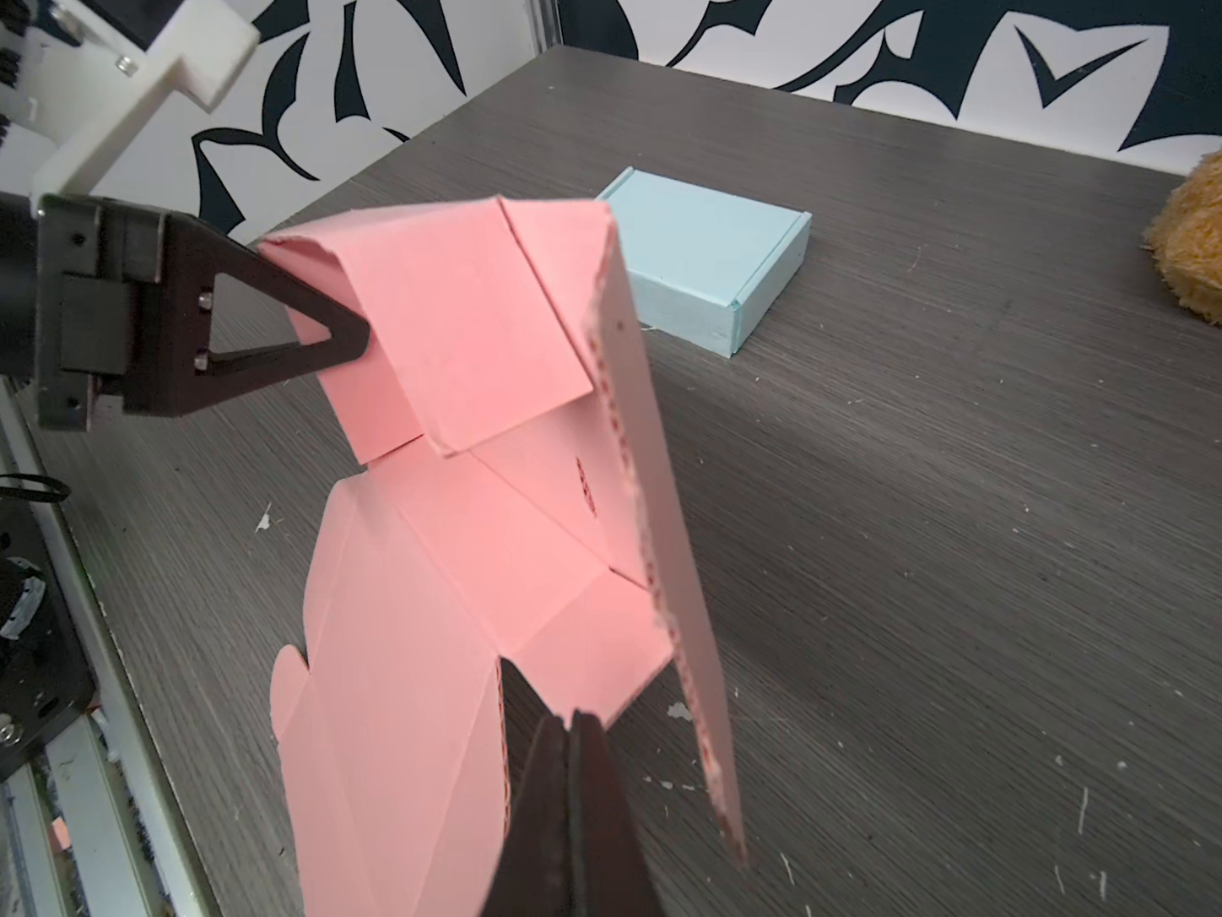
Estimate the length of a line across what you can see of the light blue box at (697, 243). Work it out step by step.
Real span: about 11.3 cm
Edge pixels: (674, 334), (711, 189)
Span in the image = sqrt((711 - 674)^2 + (334 - 189)^2) = 150 px
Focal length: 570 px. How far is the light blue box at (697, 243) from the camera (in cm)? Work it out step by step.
Distance = focal length * real span / span in the image = 570 * 11.3 / 150 = 42.9 cm
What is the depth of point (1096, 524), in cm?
27.8
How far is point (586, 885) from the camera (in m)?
0.06
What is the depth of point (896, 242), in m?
0.42
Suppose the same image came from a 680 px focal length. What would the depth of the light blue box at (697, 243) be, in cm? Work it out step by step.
Distance = focal length * real span / span in the image = 680 * 11.3 / 150 = 51.2 cm
